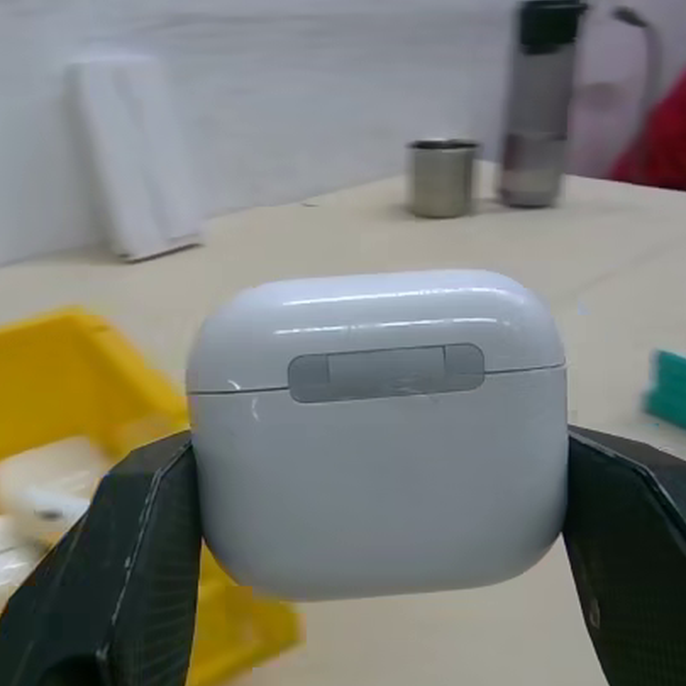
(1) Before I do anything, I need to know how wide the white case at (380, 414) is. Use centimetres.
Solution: 5.0 cm
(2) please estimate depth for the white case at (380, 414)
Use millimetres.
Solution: 87 mm
